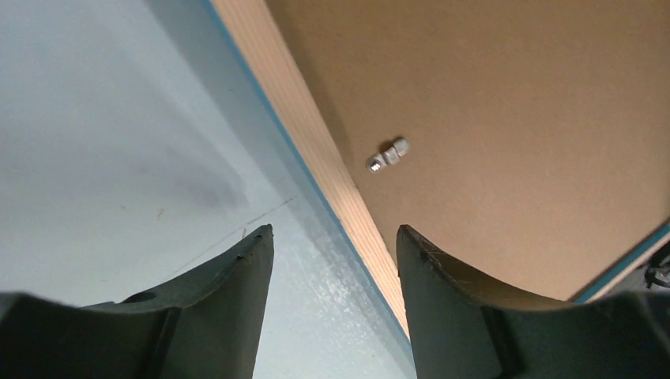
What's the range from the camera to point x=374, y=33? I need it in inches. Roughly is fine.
6

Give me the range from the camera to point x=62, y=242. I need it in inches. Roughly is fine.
5

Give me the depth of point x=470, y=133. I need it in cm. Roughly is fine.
20

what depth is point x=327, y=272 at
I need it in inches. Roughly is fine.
8

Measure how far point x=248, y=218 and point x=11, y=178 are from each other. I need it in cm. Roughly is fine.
8

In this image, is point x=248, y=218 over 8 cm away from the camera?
yes

